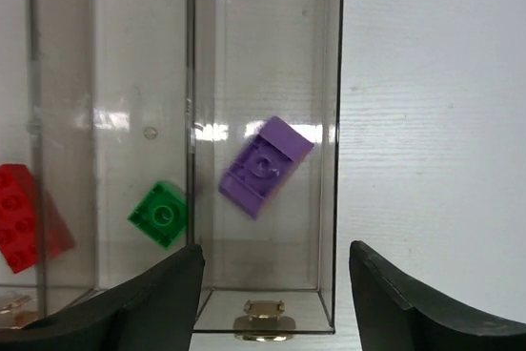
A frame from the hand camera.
Input: Which way, right or left in the camera's view, would the green lego brick located at x=160, y=216 move if kicked on the side turned toward the purple brick located at x=274, y=152?
Output: left
Input: In standard image coordinates, where y grows downward, which of the green lego brick located at x=160, y=216 or the purple brick located at x=274, y=152 has the larger y value?
Output: the green lego brick
Input: If the green lego brick located at x=160, y=216 tows the purple brick located at x=274, y=152 behind it, which way is the pair heading in the image, right or left?
Output: left
Input: Which of the purple brick located at x=274, y=152 or the green lego brick located at x=160, y=216 leaves more empty space between itself and the top of the image?
Output: the green lego brick
